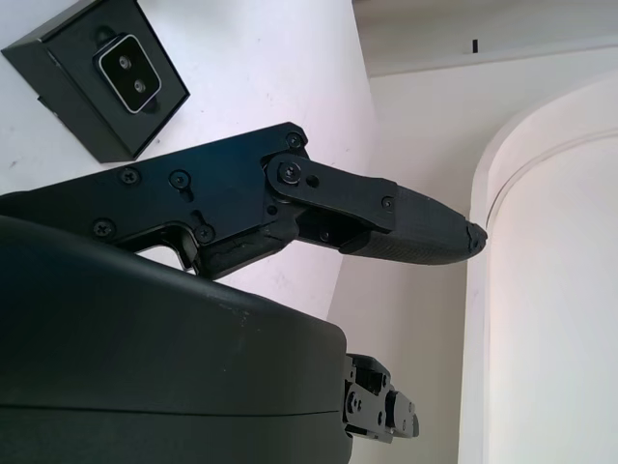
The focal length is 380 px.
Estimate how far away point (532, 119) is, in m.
0.817
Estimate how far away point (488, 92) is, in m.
1.078
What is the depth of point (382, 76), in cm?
122.3
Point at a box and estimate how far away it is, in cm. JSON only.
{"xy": [71, 58], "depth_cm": 23.1}
